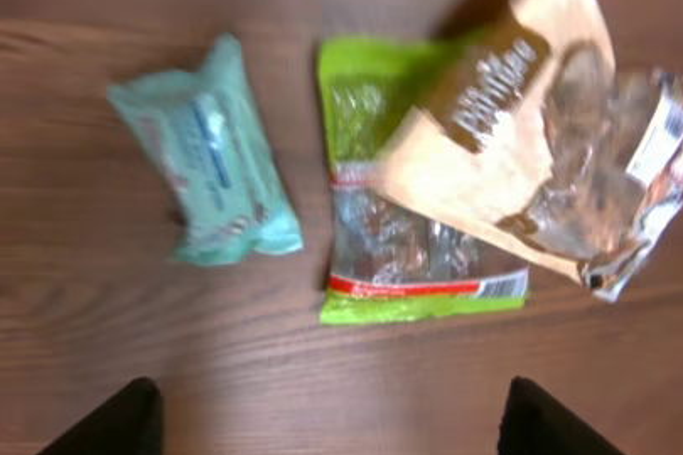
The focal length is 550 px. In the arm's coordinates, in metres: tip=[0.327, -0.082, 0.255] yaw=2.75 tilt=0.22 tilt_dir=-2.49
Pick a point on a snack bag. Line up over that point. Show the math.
Snack bag: pixel (552, 152)
Going straight down, the gripper lands at: (277, 166)
Error right in the image ≈ 0.159 m
Error up in the image ≈ 0.011 m
Image right, in the arm's axes = (cos(yaw), sin(yaw)) = (cos(2.75), sin(2.75)) = (-0.924, 0.382)
Image up, in the arm's axes = (-sin(yaw), cos(yaw)) = (-0.382, -0.924)
Move = error right · image right + error up · image up = 0.159 · (-0.924, 0.382) + 0.011 · (-0.382, -0.924) = (-0.151, 0.051) m
New position = tip + move = (0.327, -0.082) + (-0.151, 0.051) = (0.176, -0.031) m
Length of the move = √((-0.151)² + 0.051²) = 0.159 m
Lined up to begin with (within 0.02 m)? 0.159 ≥ 0.02, so no
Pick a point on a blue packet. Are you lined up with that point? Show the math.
Blue packet: pixel (189, 112)
Going straight down, the gripper lands at: (277, 166)
Error right in the image ≈ -0.046 m
Error up in the image ≈ 0.034 m
Image right, in the arm's axes = (cos(yaw), sin(yaw)) = (cos(2.75), sin(2.75)) = (-0.924, 0.382)
Image up, in the arm's axes = (-sin(yaw), cos(yaw)) = (-0.382, -0.924)
Move = error right · image right + error up · image up = -0.046 · (-0.924, 0.382) + 0.034 · (-0.382, -0.924) = (0.030, -0.049) m
New position = tip + move = (0.327, -0.082) + (0.030, -0.049) = (0.357, -0.131) m
Length of the move = √(0.030² + (-0.049)²) = 0.057 m
Lined up (within 0.02 m)? 0.057 ≥ 0.02, so no
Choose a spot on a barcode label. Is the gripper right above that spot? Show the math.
Barcode label: pixel (672, 120)
Going straight down, the gripper lands at: (277, 166)
Error right in the image ≈ 0.235 m
Error up in the image ≈ 0.030 m
Image right, in the arm's axes = (cos(yaw), sin(yaw)) = (cos(2.75), sin(2.75)) = (-0.924, 0.382)
Image up, in the arm's axes = (-sin(yaw), cos(yaw)) = (-0.382, -0.924)
Move = error right · image right + error up · image up = 0.235 · (-0.924, 0.382) + 0.030 · (-0.382, -0.924) = (-0.229, 0.062) m
New position = tip + move = (0.327, -0.082) + (-0.229, 0.062) = (0.098, -0.020) m
Length of the move = √((-0.229)² + 0.062²) = 0.237 m
Lined up (within 0.02 m)? 0.237 ≥ 0.02, so no
